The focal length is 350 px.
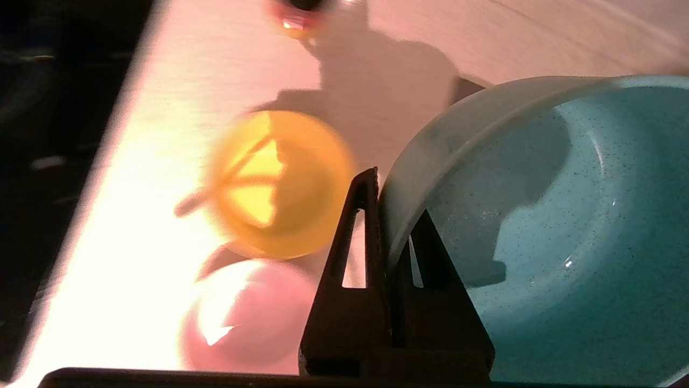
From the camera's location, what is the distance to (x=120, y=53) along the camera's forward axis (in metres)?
0.282

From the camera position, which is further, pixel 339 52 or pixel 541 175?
pixel 339 52

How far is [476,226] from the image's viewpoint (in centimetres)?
14.7

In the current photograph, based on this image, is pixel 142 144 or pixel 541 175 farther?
pixel 142 144

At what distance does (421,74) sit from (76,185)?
321 mm

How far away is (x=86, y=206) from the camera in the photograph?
0.916 feet

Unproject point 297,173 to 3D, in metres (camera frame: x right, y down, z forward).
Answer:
(-0.044, -0.024, 0.318)

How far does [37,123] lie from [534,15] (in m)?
0.481

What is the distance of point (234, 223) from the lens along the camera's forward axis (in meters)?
0.289

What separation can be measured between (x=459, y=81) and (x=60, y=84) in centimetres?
35.5

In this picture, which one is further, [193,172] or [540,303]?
[193,172]

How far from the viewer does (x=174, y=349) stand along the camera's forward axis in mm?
296

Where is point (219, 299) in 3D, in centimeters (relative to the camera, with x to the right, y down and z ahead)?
(-11.0, 8.6, 30.3)

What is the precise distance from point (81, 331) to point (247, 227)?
15.6 cm

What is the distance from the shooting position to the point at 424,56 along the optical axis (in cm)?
35.0

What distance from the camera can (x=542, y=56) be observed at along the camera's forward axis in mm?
386

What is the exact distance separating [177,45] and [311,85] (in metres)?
0.117

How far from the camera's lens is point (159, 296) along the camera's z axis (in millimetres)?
293

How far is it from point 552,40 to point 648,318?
0.365 metres

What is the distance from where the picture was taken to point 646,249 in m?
0.132

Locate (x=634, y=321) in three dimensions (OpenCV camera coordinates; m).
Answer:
(0.106, 0.045, 0.128)
